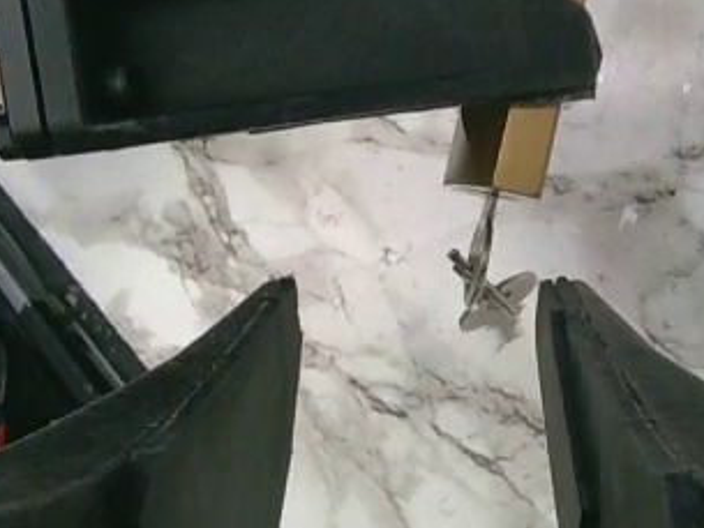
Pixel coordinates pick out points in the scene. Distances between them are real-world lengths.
The Euclidean distance from the spot at pixel 296,220 to the spot at pixel 488,86 measures 24.3 centimetres.
Looking at the spot at pixel 296,220 and the spot at pixel 137,185, the one further back is the spot at pixel 137,185.
The direct distance between the spot at pixel 688,453 and the spot at pixel 197,427 works out to 4.7 centimetres.
Looking through the camera, the spot at pixel 488,86 is about 13.9 centimetres away.
The spot at pixel 197,427 sits 9.2 centimetres from the camera.
Seen from the camera, the spot at pixel 414,333 lies at a depth of 33.3 centimetres.
The estimated depth of the spot at pixel 342,190 from the camera is 36.4 centimetres.
The range from the camera to the spot at pixel 688,453 is 7.6 centimetres.
